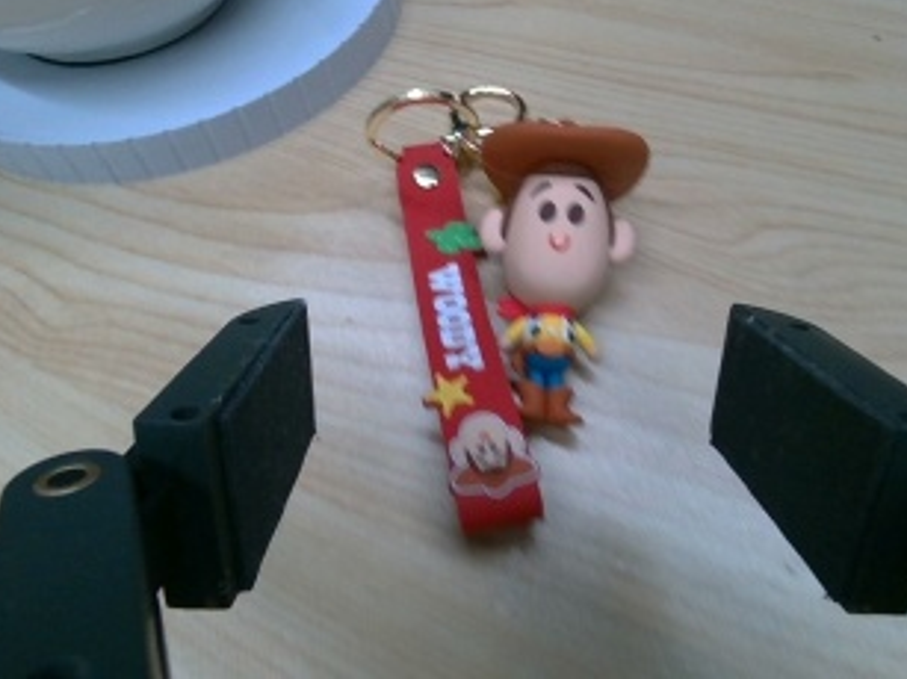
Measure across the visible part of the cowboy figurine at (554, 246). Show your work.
Real size ≈ 6.8 cm
Edges: (534, 421), (568, 125)
Size in the image = √((568 - 534)² + (421 - 125)²) = 298 px
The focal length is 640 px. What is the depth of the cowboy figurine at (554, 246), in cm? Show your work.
Distance = focal length · real size / size in the image = 640 · 6.8 / 298 = 14.6 cm
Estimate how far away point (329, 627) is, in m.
0.124
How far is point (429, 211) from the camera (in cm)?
16.9
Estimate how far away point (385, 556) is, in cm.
13.1
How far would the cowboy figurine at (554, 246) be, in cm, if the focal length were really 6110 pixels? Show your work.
Distance = focal length · real size / size in the image = 6110 · 6.8 / 298 = 139.4 cm
